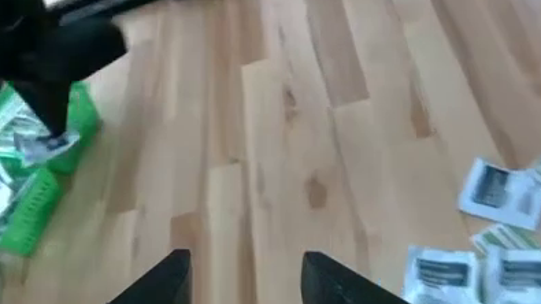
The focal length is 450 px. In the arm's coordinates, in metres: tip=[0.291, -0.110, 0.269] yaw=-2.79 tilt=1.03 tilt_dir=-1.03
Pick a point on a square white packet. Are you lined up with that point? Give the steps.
Square white packet: pixel (501, 197)
Where the gripper would land if lowered vertically: below the picture
Offset right in the picture ~ 0.153 m
Offset up in the picture ~ 0.163 m
Picture right, in the arm's axes = (cos(yaw), sin(yaw)) = (cos(-2.79), sin(-2.79)) = (-0.939, -0.344)
Picture up, in the arm's axes = (-sin(yaw), cos(yaw)) = (0.344, -0.939)
Move = offset right * picture right + offset up * picture up = 0.153 * (-0.939, -0.344) + 0.163 * (0.344, -0.939) = (-0.088, -0.206) m
Goal = tip + move = (0.291, -0.110) + (-0.088, -0.206) = (0.203, -0.316) m
Distance to move = sqrt((-0.088)**2 + (-0.206)**2) = 0.224 m
Lined up (within 0.02 m)? 0.224 >= 0.02, so no
